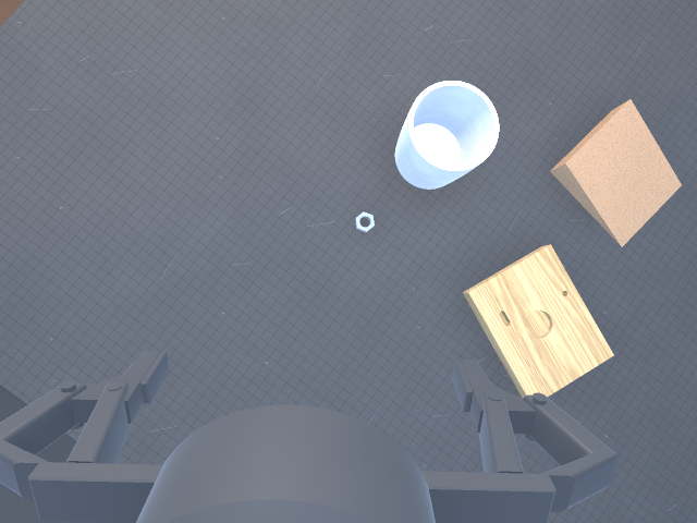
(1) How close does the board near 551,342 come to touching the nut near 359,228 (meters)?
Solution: 0.10 meters.
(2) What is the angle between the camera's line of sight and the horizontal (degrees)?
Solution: 84°.
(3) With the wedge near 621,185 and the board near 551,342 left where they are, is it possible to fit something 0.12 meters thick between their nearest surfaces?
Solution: Nope.
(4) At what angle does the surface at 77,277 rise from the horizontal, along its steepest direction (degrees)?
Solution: 0°.
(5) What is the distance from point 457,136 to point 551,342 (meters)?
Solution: 0.21 meters.
